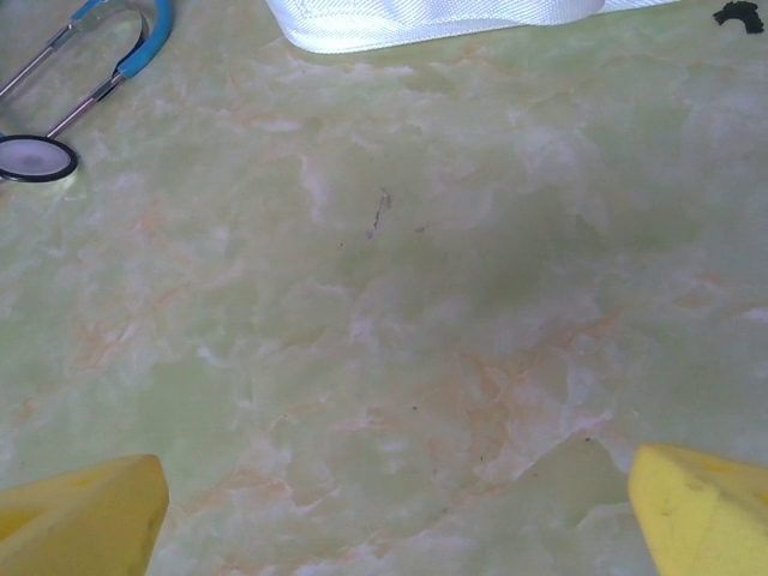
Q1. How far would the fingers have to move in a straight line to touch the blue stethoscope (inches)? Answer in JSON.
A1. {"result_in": 11.9}

